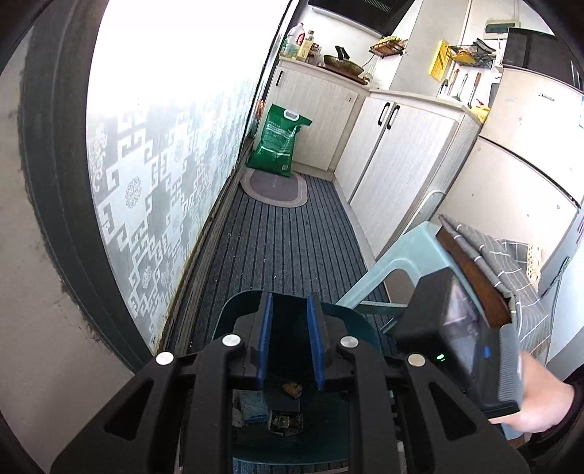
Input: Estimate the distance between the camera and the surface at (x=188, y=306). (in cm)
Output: 45.0
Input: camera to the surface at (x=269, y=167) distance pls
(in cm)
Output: 130.4
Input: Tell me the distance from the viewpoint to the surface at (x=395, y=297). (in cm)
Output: 74.1
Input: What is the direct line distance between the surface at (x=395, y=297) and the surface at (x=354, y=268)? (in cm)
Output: 20.6
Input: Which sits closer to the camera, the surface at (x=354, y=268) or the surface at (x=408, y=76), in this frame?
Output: surface at (x=354, y=268)
